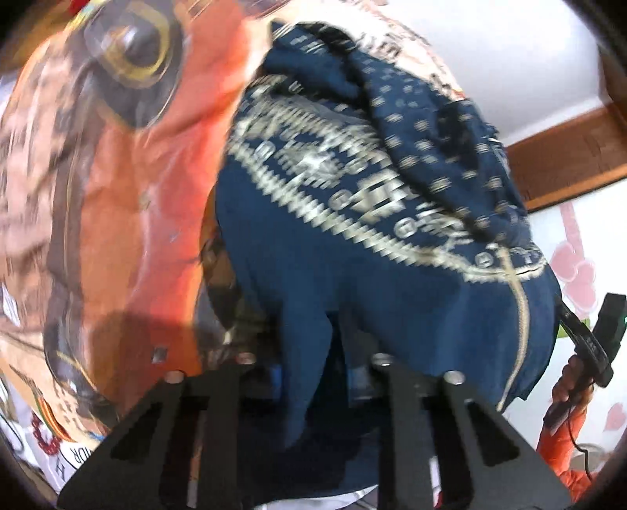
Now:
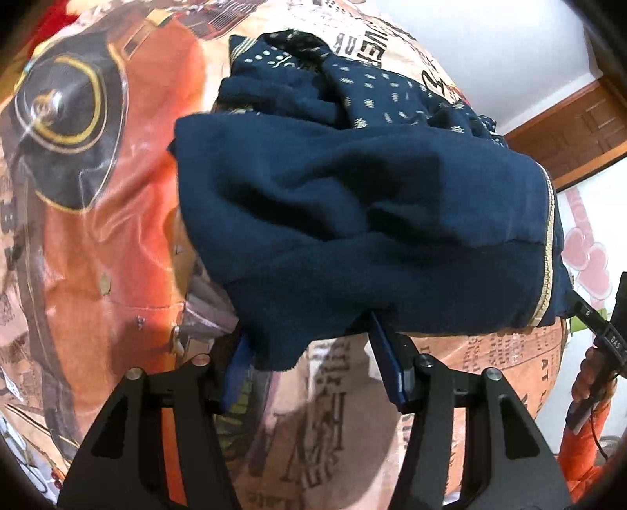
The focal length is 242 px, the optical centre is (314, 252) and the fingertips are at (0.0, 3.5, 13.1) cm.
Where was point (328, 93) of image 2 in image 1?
[352, 78]
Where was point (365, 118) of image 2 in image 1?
[380, 99]
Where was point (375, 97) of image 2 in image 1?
[390, 86]
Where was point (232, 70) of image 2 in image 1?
[273, 47]
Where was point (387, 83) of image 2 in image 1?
[401, 79]
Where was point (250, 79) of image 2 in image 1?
[290, 56]
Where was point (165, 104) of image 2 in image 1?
[217, 63]
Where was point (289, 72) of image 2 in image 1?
[320, 57]
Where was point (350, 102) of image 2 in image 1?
[369, 87]
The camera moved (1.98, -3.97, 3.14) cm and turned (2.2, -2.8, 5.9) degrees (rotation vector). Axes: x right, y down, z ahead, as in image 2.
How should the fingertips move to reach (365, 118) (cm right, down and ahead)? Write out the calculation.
Match in image 1: (380, 99)
Lens distortion: too large to triangulate
Depth by eye ~ 15.3 cm
Right of the camera ~ 3.7 cm
Down from the camera ~ -9.8 cm
From the fingertips = (right, down, depth) - fingertips = (3.7, -9.8, 15.3) - (0.0, 3.5, 13.1) = (3.7, -13.3, 2.2) cm
Would the fingertips close on that exact spot? no
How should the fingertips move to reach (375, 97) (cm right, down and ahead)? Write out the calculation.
Match in image 1: (390, 86)
Lens distortion: too large to triangulate
Depth by eye ~ 17.2 cm
Right of the camera ~ 5.3 cm
Down from the camera ~ -13.4 cm
From the fingertips = (right, down, depth) - fingertips = (5.3, -13.4, 17.2) - (0.0, 3.5, 13.1) = (5.3, -16.9, 4.1) cm
Would the fingertips close on that exact spot? no
